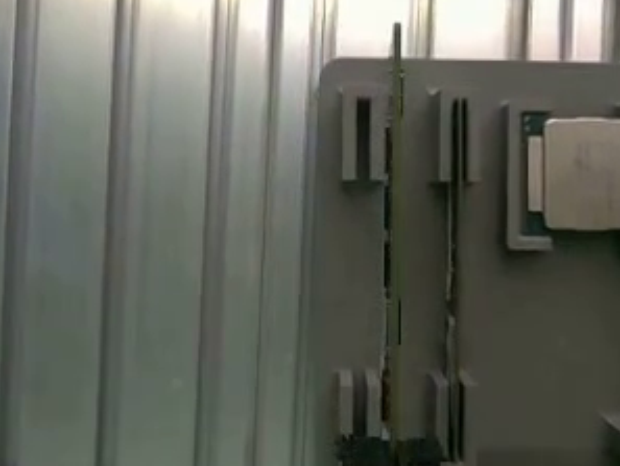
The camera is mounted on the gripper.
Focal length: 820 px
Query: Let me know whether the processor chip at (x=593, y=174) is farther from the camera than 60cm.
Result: No
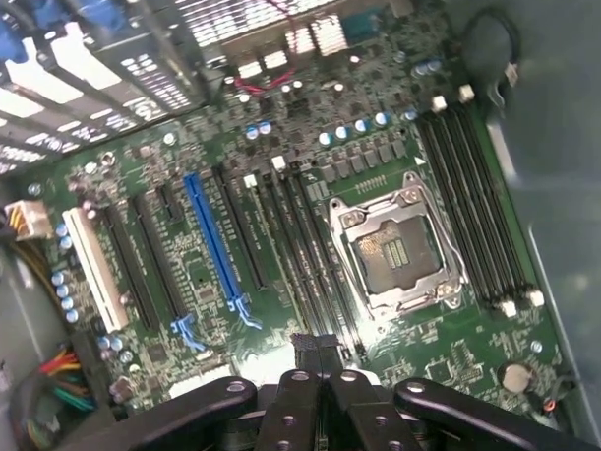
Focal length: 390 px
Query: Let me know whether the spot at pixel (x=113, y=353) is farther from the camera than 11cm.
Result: Yes
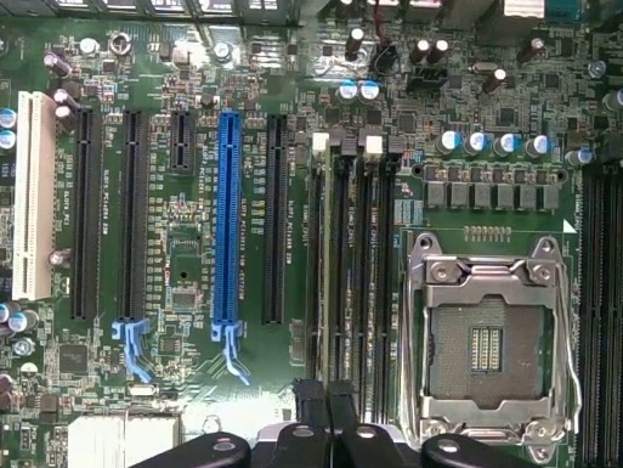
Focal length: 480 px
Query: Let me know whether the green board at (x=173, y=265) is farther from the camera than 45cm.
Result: No
